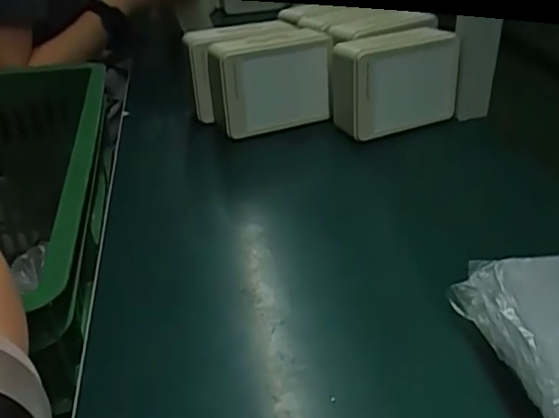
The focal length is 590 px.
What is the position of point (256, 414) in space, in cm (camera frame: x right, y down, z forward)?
(-1.4, 12.3, 35.3)

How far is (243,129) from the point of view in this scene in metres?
0.718

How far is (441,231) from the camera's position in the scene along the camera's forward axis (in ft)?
2.480

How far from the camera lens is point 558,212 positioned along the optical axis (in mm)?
855

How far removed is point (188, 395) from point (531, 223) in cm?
64.4

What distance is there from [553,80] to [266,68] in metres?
0.356

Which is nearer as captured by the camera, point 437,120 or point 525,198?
point 437,120

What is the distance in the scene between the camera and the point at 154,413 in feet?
1.156

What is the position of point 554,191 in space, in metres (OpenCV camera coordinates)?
(0.388, -0.025, 0.830)

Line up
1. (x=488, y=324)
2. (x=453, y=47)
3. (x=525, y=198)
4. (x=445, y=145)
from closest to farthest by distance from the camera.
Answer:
(x=488, y=324)
(x=453, y=47)
(x=445, y=145)
(x=525, y=198)

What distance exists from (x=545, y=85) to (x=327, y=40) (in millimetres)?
292

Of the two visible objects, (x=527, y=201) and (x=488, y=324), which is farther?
(x=527, y=201)

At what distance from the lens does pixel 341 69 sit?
60.6cm

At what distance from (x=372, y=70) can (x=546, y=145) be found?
32.0cm

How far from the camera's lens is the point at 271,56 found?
2.122ft

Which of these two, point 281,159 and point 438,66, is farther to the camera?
point 281,159

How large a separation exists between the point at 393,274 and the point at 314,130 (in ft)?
0.780

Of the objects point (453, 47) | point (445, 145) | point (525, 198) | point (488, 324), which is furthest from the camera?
point (525, 198)

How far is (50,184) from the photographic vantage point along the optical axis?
91.2 centimetres

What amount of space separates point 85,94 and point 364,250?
0.393 meters

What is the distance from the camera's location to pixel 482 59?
64.2cm

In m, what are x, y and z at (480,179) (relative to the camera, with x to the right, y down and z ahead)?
(0.257, -0.038, 0.754)

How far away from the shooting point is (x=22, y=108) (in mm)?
775
